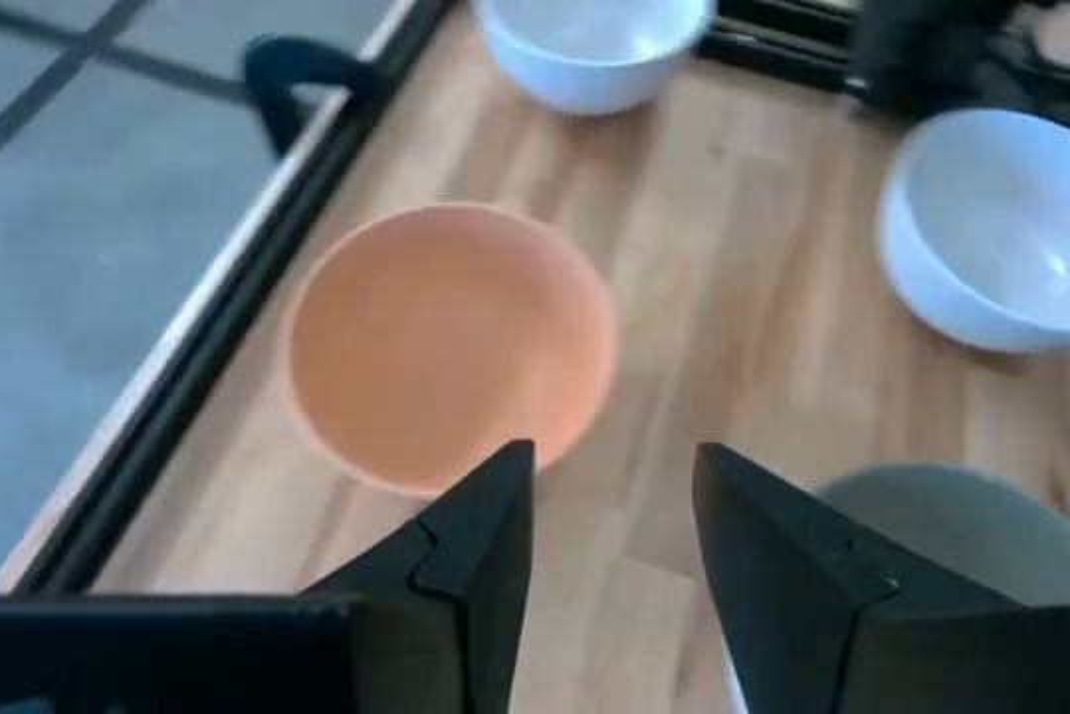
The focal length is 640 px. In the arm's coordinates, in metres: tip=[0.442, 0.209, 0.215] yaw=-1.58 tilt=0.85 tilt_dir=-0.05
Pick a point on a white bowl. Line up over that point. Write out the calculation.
White bowl: at (1031, 254)
Where the gripper would land: (567, 627)
Error right in the picture ~ 0.296 m
Error up in the picture ~ 0.219 m
Picture right, in the arm's axes = (cos(yaw), sin(yaw)) = (cos(-1.58), sin(-1.58)) = (-0.009, -1.000)
Picture up, in the arm's axes = (-sin(yaw), cos(yaw)) = (1.000, -0.009)
Move = error right * picture right + error up * picture up = 0.296 * (-0.009, -1.000) + 0.219 * (1.000, -0.009) = (0.216, -0.298) m
New position = tip + move = (0.442, 0.209) + (0.216, -0.298) = (0.658, -0.089) m
Distance to move = sqrt(0.216**2 + (-0.298)**2) = 0.368 m
Lined up before moving (within 0.02 m)? 0.368 >= 0.02, so no
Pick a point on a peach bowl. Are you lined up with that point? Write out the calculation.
Peach bowl: at (450, 326)
Where the gripper would land: (567, 627)
Error right in the picture ~ -0.066 m
Error up in the picture ~ 0.154 m
Picture right, in the arm's axes = (cos(yaw), sin(yaw)) = (cos(-1.58), sin(-1.58)) = (-0.009, -1.000)
Picture up, in the arm's axes = (-sin(yaw), cos(yaw)) = (1.000, -0.009)
Move = error right * picture right + error up * picture up = -0.066 * (-0.009, -1.000) + 0.154 * (1.000, -0.009) = (0.155, 0.065) m
New position = tip + move = (0.442, 0.209) + (0.155, 0.065) = (0.597, 0.274) m
Distance to move = sqrt(0.155**2 + 0.065**2) = 0.168 m
Lined up (within 0.02 m)? 0.168 >= 0.02, so no
